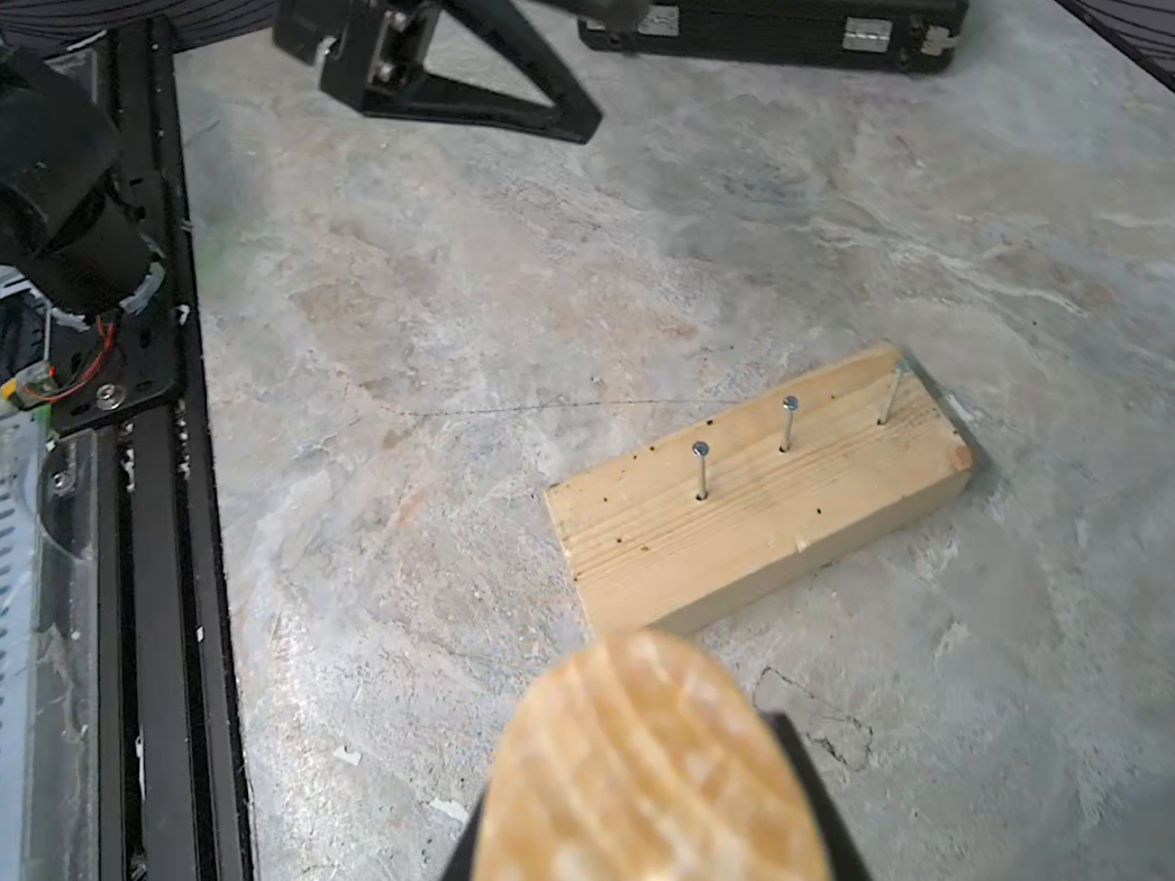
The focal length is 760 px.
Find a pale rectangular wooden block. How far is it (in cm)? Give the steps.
Pixel: (671, 562)
Opposite edges: (574, 580), (945, 415)
Size in the image = √((945 - 574)² + (580 - 415)²) = 406 px
Actual size ≈ 20.4 cm
Depth = focal length · actual size / size in the image = 760 · 20.4 / 406 = 38.2 cm
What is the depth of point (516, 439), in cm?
43.9
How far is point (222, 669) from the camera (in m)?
0.371
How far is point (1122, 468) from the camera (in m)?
0.418
